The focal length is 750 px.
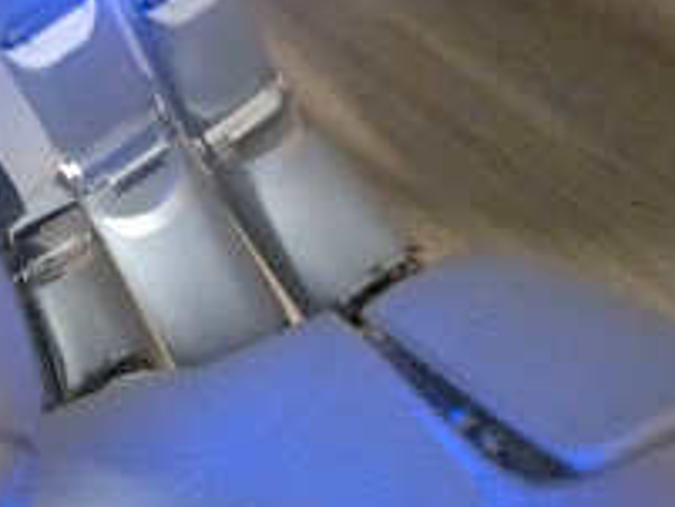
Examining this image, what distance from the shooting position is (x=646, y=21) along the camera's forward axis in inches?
5.02

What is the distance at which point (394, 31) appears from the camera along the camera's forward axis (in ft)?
0.536

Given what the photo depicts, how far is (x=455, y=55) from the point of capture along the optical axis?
0.156 m

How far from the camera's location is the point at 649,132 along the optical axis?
140 mm

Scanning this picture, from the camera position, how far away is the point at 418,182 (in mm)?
186

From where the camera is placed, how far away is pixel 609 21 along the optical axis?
0.132 metres

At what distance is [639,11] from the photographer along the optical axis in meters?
0.127

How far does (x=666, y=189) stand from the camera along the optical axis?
5.70 inches
